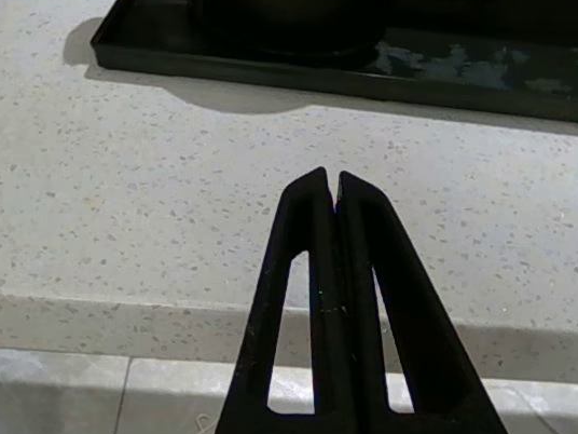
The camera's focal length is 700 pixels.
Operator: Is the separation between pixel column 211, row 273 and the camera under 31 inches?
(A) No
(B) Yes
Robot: B
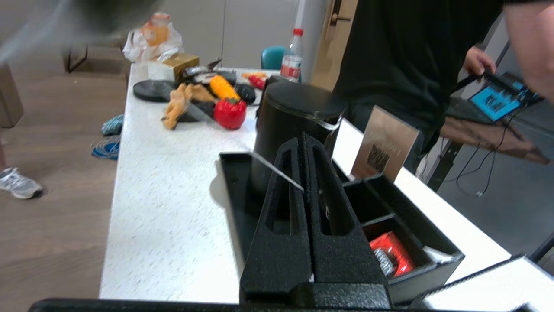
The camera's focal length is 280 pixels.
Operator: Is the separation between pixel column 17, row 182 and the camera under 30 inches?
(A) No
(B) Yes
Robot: A
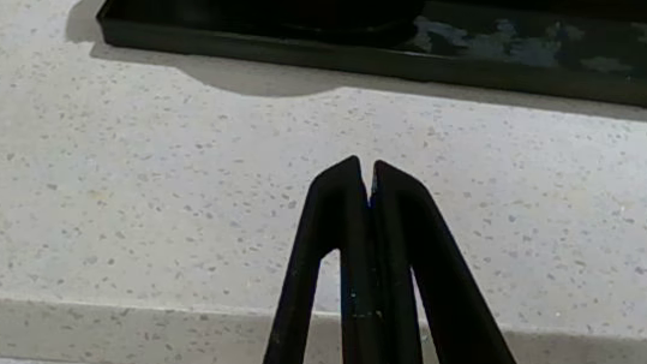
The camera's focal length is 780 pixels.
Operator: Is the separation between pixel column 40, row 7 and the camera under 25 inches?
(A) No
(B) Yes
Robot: B
